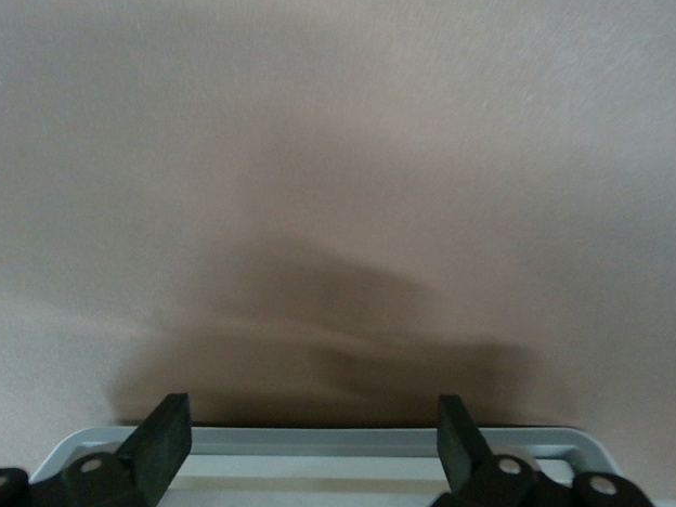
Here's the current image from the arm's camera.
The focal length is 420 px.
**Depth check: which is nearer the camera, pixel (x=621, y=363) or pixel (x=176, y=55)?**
pixel (x=176, y=55)

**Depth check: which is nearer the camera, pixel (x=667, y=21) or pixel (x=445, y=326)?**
pixel (x=667, y=21)

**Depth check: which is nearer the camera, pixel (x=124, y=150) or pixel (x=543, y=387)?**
pixel (x=124, y=150)

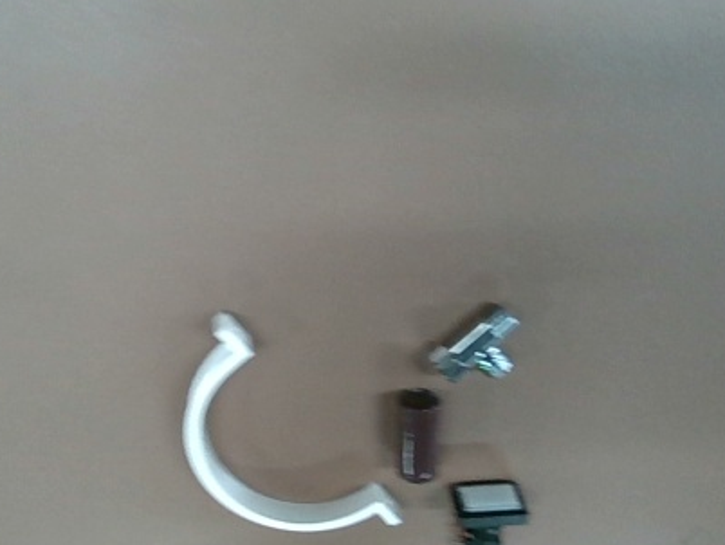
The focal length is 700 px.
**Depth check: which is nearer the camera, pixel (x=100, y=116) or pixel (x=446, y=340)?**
pixel (x=100, y=116)

